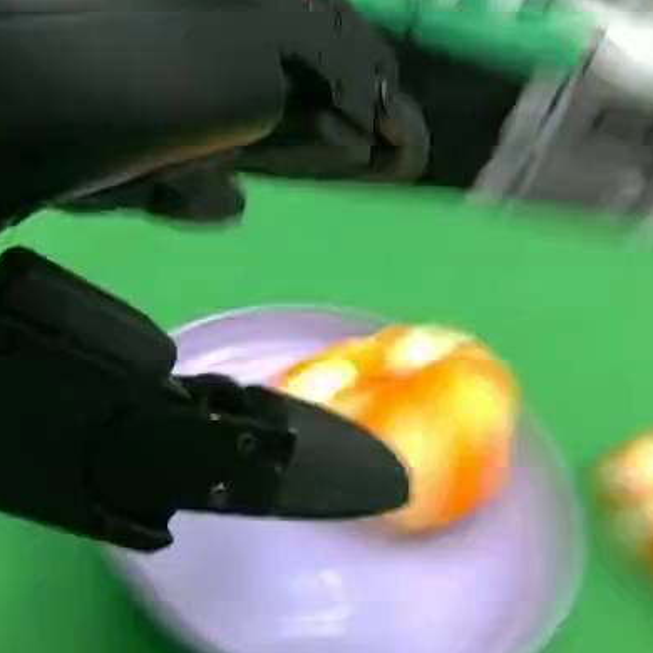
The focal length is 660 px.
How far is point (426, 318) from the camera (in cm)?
41.7
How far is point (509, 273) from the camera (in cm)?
48.9
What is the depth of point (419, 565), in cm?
26.5
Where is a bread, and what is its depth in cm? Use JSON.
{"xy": [429, 406], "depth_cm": 28.7}
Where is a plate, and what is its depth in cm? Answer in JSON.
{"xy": [456, 642], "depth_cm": 23.8}
